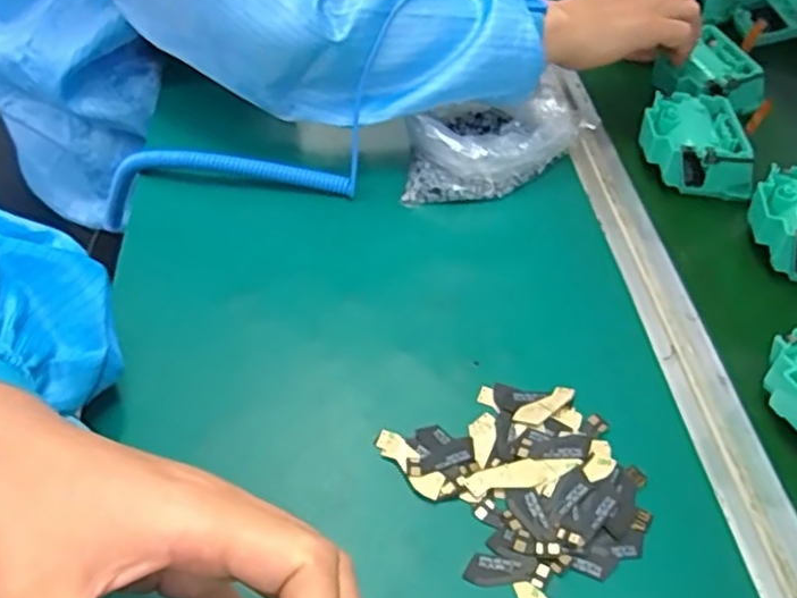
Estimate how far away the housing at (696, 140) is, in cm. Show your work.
Edge pixels: (639, 146), (752, 146)
Physical size: about 8.1 cm
Apparent size = 752 - 639 = 113 px
Focal length: about 730 px
Depth = focal length * physical size / apparent size = 730 * 8.1 / 113 = 52.3 cm
